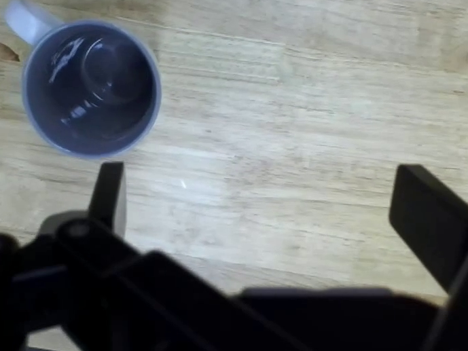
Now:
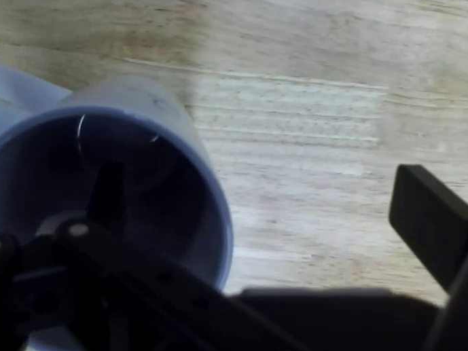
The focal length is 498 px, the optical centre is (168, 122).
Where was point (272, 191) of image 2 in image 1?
[209, 110]
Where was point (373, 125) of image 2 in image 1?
[275, 68]
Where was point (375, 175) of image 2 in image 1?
[276, 103]
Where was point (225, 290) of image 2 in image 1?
[176, 179]
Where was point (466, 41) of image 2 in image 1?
[335, 16]
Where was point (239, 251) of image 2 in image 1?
[186, 151]
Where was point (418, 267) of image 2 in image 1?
[305, 168]
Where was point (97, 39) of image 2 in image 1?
[99, 3]
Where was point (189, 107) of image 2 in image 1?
[156, 51]
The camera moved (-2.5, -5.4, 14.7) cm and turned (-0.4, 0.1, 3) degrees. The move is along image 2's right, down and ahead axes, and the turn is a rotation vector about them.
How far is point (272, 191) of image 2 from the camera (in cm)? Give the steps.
Match in image 1: (209, 110)
Lens distortion: small
Corrected for the turn = (209, 110) rotated by (0.4, -0.1, -3) degrees = (207, 104)
Shift in y = 104 - 191 = -87 px
Pixels from centre = 104 - 122 = -18 px
Depth = (focal length · move down - pixels from centre · move ahead) / shift = (498 · (-5.4) - (-18) · 14.7) / (-87) = (-2689.2 - (-264.6)) / (-87) = -2424.6 / (-87) = 27.9 cm
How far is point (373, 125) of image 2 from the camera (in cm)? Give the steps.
Match in image 1: (275, 68)
Lens distortion: small
Corrected for the turn = (275, 68) rotated by (0.4, -0.1, -3) degrees = (271, 59)
Shift in x = 271 - 373 = -102 px
Pixels from centre = 271 - 168 = 103 px
Depth = (focal length · move right - pixels from centre · move ahead) / shift = (498 · (-2.5) - 103 · 14.7) / (-102) = (-1245 - 1514.1) / (-102) = -2759.1 / (-102) = 27.1 cm
